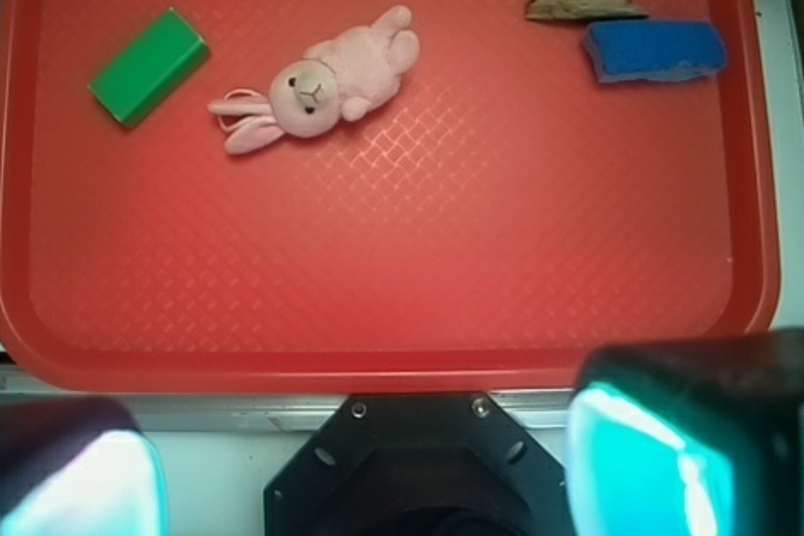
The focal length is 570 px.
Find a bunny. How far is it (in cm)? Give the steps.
Location: (347, 77)
Endpoints: (231, 132), (419, 43)
Size in the image = sqrt((419 - 231)^2 + (132 - 43)^2) = 208 px
Actual size: about 10.1 cm
Depth = focal length * actual size / size in the image = 570 * 10.1 / 208 = 27.7 cm
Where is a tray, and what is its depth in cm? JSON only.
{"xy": [521, 215], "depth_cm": 29.5}
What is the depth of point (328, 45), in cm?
27.4
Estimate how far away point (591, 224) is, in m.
0.29
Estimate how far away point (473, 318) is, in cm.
29.0
